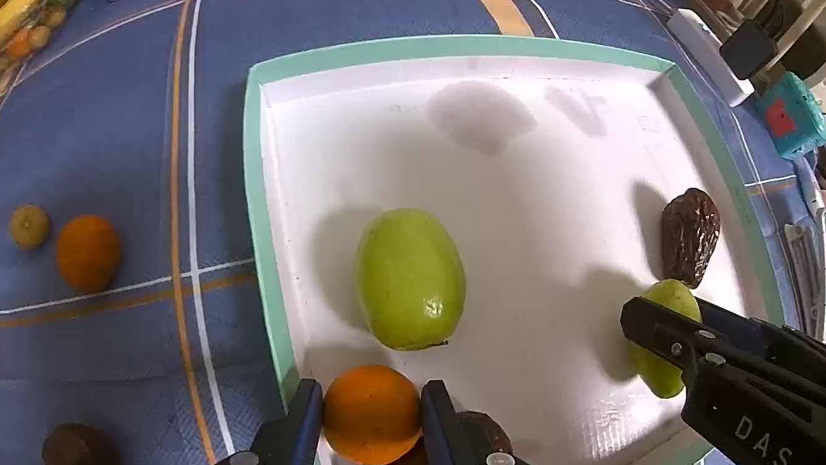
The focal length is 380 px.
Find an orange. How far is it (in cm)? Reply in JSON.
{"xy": [372, 414], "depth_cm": 11.2}
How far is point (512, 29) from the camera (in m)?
0.19
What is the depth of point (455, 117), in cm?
17.6
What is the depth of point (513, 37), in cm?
16.0
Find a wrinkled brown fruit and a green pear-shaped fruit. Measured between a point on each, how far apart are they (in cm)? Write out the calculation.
Wrinkled brown fruit: at (684, 216), depth ≈ 14.4 cm
Green pear-shaped fruit: at (410, 280), depth ≈ 12.0 cm
Offset in the image plane ≈ 15.7 cm
Depth offset = 14.4 - 12.0 = 2.4 cm
Distance = √(offset in the image plane² + depth offset²) = √(15.7² + 2.4²) = 15.9 cm
